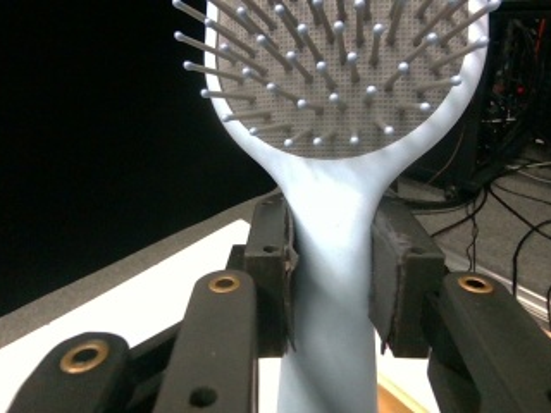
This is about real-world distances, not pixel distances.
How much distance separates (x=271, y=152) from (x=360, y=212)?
0.079 ft

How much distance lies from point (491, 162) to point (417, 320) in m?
1.698

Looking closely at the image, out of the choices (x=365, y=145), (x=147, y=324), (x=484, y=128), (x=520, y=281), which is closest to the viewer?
(x=365, y=145)

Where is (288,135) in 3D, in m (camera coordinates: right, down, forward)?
(0.003, -0.016, 0.084)

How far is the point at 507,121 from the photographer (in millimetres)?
1511

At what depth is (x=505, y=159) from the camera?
1606 mm

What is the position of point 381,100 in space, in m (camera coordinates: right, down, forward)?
(0.023, -0.023, 0.079)

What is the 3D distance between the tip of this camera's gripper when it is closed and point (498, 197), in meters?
1.662

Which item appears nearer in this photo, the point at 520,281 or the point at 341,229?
the point at 341,229

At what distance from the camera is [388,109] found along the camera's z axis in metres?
0.079

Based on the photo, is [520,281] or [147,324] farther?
[520,281]

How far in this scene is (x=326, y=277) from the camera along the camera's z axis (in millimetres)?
87

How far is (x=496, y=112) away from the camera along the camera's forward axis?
4.988 feet

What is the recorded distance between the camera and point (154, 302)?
0.407 meters

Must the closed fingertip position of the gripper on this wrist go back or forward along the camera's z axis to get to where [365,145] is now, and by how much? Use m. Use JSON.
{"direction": "back", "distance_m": 0.031}

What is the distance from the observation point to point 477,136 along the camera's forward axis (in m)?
1.357

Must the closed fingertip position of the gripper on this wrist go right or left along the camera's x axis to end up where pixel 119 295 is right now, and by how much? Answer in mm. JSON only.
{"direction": "left", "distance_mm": 187}

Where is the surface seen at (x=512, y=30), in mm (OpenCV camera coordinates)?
(980, -731, 1497)

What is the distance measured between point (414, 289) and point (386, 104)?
0.039 meters

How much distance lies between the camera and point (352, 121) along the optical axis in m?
0.080

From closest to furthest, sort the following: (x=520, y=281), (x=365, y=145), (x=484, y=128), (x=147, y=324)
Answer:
(x=365, y=145)
(x=147, y=324)
(x=520, y=281)
(x=484, y=128)

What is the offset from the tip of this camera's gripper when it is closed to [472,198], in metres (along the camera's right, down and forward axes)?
(0.798, -0.038, 1.390)

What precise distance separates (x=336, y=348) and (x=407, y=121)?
0.175 ft

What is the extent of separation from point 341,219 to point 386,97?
2.8 cm

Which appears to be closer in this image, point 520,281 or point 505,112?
point 520,281

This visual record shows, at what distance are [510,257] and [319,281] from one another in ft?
4.550

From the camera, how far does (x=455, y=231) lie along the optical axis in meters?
1.372
